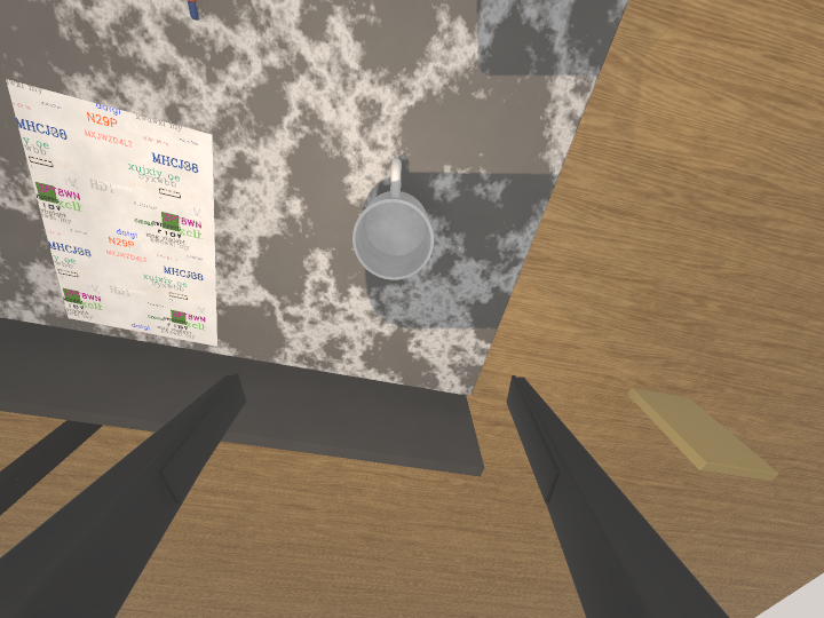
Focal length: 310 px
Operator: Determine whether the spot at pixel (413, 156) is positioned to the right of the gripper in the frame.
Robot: Yes.
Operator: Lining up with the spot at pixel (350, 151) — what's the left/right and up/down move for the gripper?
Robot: Left 5.9 centimeters, then up 6.8 centimeters.
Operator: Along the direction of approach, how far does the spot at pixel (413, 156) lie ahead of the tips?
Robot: 33.3 centimeters.
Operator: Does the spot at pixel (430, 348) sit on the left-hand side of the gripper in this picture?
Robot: No.
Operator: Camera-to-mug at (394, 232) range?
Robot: 40.2 centimeters.
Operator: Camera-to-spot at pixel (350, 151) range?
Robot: 36.4 centimeters.
